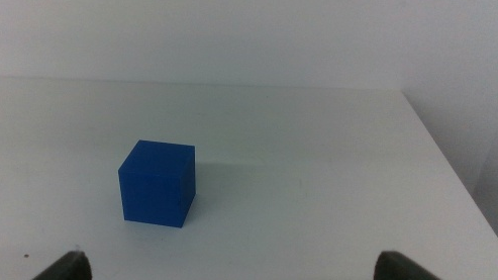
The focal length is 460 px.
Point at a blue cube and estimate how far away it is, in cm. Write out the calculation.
Location: (157, 183)
Edges: (152, 224), (161, 142)
Size in the image = √((161 - 152)² + (224 - 142)²) = 82 px
Actual size ≈ 6.9 cm
Distance = focal length × actual size / size in the image = 460 × 6.9 / 82 = 38.7 cm
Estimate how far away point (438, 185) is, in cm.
44.7
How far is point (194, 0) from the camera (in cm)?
58.5
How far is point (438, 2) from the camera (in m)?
0.56
